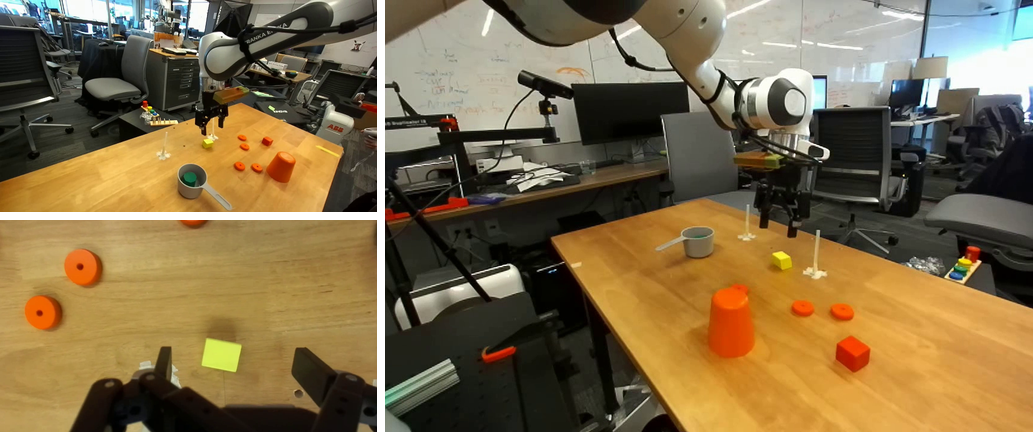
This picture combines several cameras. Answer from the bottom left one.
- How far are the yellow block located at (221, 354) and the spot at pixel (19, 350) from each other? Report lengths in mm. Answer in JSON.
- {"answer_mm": 233}
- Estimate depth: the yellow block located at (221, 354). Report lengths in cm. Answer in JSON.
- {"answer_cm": 21.7}
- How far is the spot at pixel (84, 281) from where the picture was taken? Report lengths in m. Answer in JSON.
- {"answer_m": 0.239}
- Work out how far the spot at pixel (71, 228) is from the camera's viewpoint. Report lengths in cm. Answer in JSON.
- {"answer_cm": 24.4}
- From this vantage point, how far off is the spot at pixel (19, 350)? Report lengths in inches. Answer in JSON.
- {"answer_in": 10.4}
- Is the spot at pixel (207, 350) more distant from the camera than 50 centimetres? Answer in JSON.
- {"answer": false}
